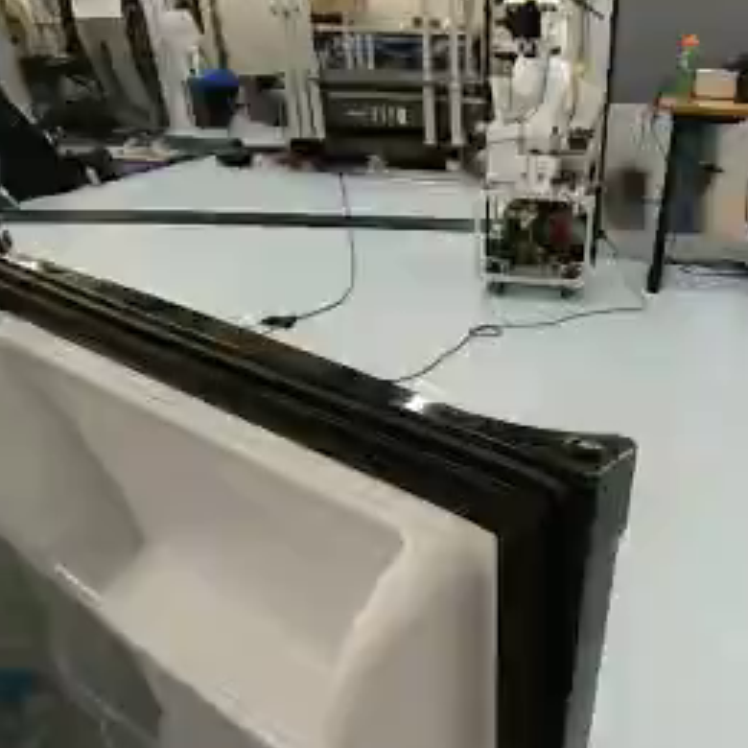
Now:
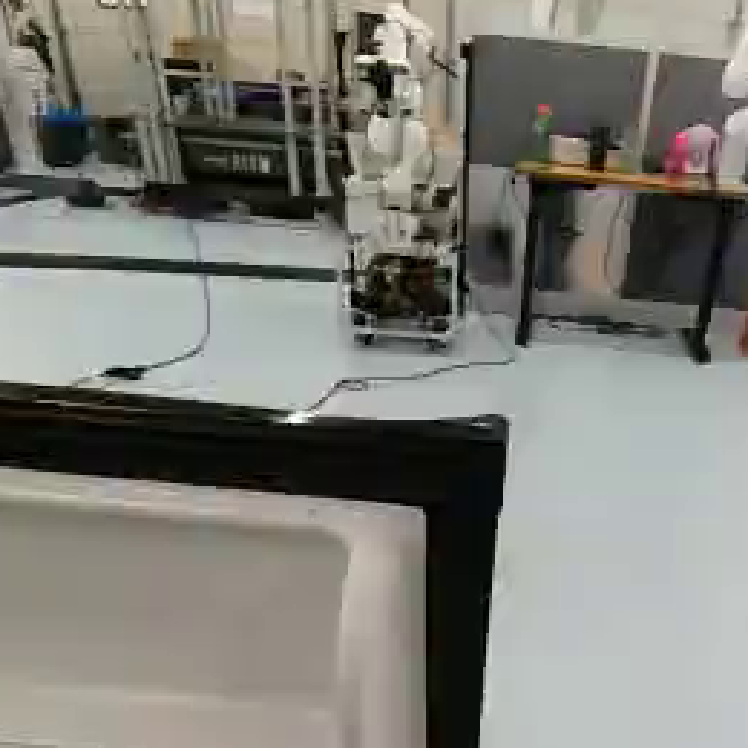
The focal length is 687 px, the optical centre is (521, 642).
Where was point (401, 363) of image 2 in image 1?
[532, 311]
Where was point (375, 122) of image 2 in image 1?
[520, 64]
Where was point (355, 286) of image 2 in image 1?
[490, 234]
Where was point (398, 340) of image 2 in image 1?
[530, 288]
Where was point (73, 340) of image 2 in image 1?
[231, 292]
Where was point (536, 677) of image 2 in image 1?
[664, 609]
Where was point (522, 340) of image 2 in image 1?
[653, 287]
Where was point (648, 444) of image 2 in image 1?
out of view
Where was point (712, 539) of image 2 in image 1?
out of view
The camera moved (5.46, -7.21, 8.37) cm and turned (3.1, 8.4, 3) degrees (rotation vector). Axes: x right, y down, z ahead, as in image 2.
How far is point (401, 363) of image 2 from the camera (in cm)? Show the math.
Same point in image 1: (532, 311)
Lens distortion: small
With the camera's turn undone = (532, 311) rotated by (-3.1, -8.4, -3) degrees = (416, 355)
Parallax in x = 416 - 401 = 15 px
Pixels from centre = 416 - 521 = -105 px
Depth = (focal length * move right - pixels from centre * move ahead) / parallax = (687 * 5.46 - (-105) * 8.37) / 15 = (3751.02 - (-878.85)) / 15 = 4629.87 / 15 = 308.7 cm
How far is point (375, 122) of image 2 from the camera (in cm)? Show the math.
Same point in image 1: (520, 64)
Lens distortion: too large to triangulate
Estimated depth: about 256.4 cm
